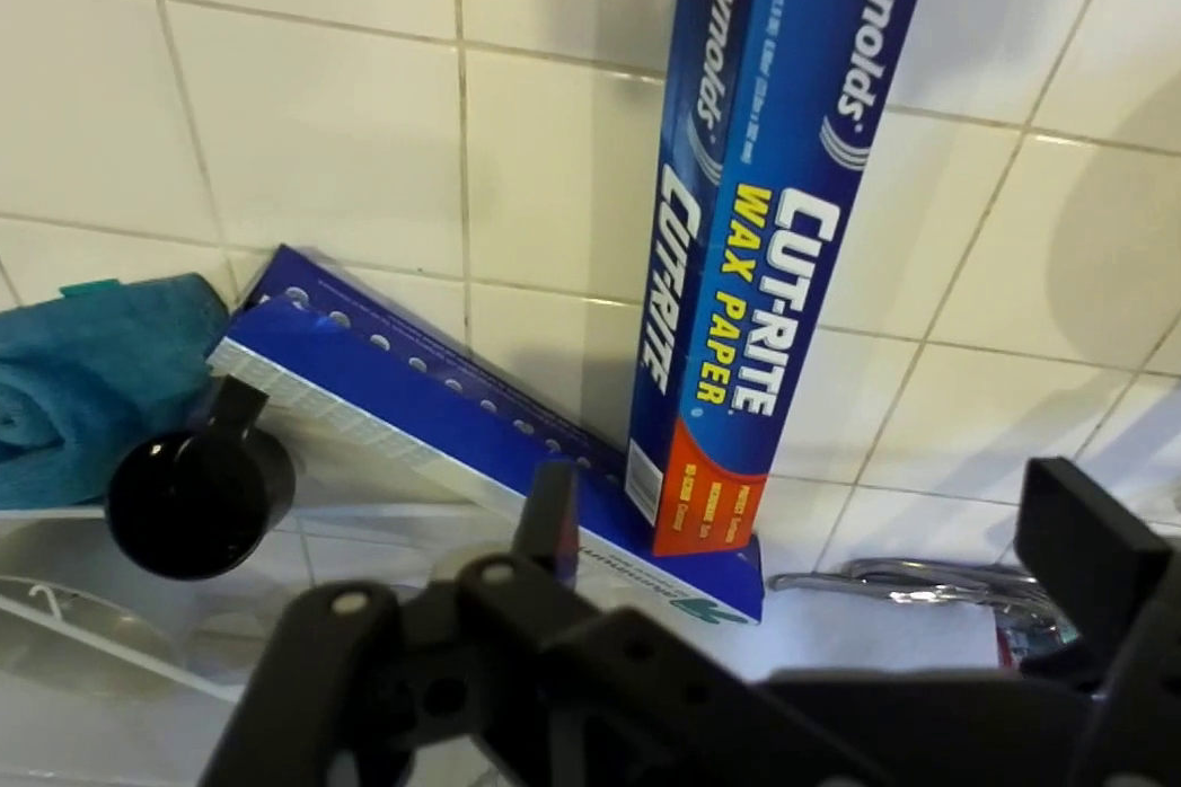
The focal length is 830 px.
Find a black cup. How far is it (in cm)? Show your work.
Pixel: (201, 498)
Endpoints: (161, 436), (257, 546)
Size in pixels = √((257 − 161)² + (546 − 436)²) = 146 px
Physical size ≈ 7.6 cm
Depth = focal length × physical size / size in pixels = 830 × 7.6 / 146 = 43.2 cm
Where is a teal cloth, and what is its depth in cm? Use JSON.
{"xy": [69, 394], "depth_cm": 42.0}
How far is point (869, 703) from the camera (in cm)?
9.2
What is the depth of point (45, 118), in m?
0.345
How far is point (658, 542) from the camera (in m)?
0.416
